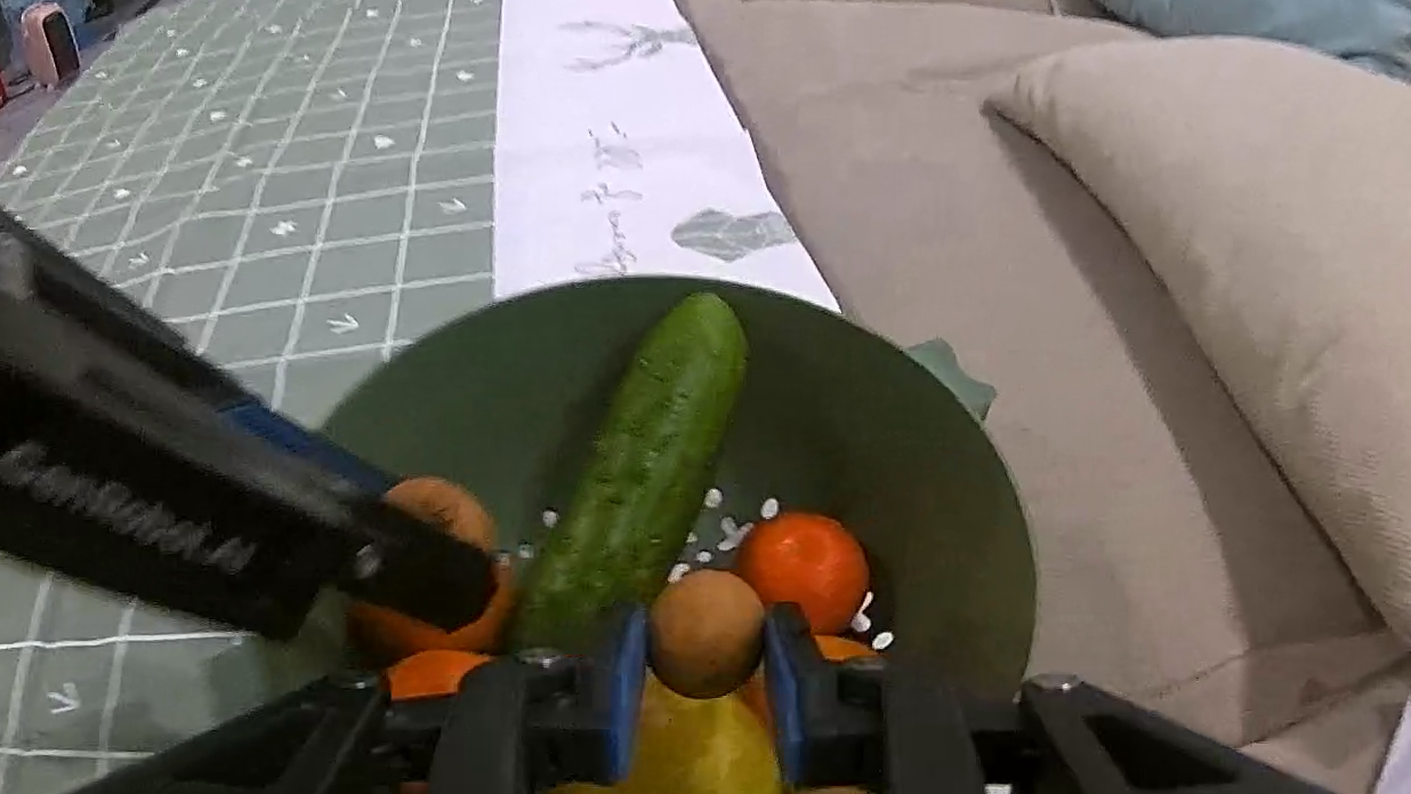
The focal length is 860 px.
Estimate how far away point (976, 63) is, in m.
0.59
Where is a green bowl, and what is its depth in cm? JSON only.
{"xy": [494, 404], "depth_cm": 26.5}
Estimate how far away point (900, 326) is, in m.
0.38
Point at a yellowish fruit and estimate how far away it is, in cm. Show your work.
Location: (704, 620)
Edge pixels: (707, 570), (707, 698)
Size in pixels = 698 - 570 = 128 px
True size: about 2.1 cm
Distance = focal length * true size / size in pixels = 860 * 2.1 / 128 = 14.1 cm
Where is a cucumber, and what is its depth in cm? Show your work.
Location: (615, 544)
Edge pixels: (589, 459), (699, 513)
Size in pixels = sqrt((699 - 589)^2 + (513 - 459)^2) = 123 px
True size: about 3.4 cm
Distance = focal length * true size / size in pixels = 860 * 3.4 / 123 = 23.8 cm
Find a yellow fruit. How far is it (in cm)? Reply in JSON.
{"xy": [704, 766], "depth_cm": 17.9}
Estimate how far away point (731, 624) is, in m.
0.13
